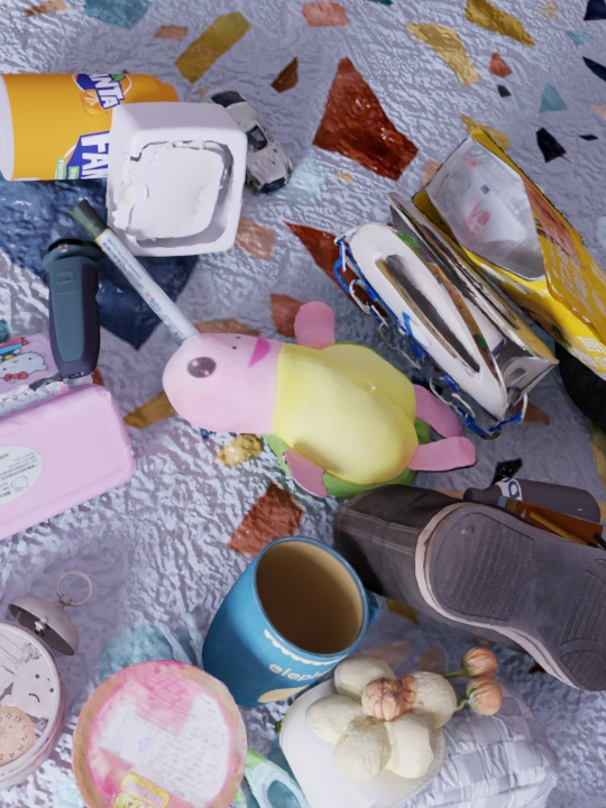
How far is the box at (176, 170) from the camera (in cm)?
78.0
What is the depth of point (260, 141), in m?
0.870
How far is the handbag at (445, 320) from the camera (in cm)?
77.6
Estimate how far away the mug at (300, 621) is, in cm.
67.5
